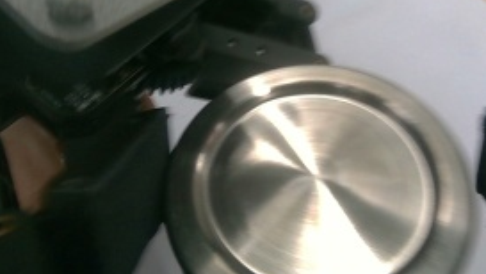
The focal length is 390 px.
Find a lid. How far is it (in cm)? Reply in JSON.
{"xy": [317, 187], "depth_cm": 7.4}
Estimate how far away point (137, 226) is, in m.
0.079
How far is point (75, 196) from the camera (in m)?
0.064
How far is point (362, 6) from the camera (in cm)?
42.4
